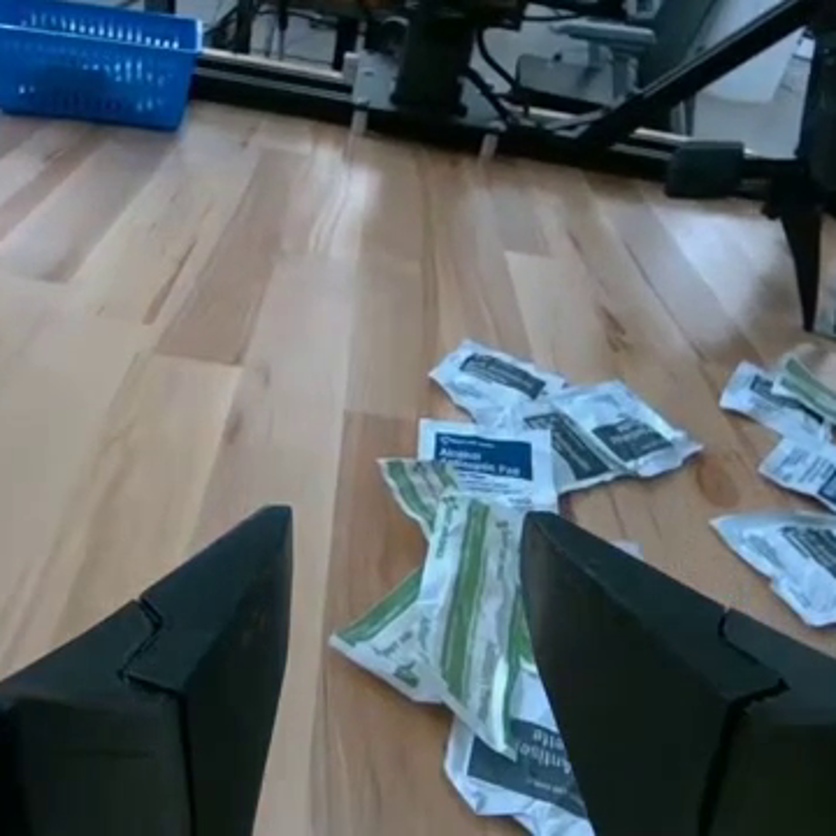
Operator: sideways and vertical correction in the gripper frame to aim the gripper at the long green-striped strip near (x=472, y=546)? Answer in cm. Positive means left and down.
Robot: [-2.9, 6.3]
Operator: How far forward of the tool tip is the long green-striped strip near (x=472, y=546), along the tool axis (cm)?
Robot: 11.8
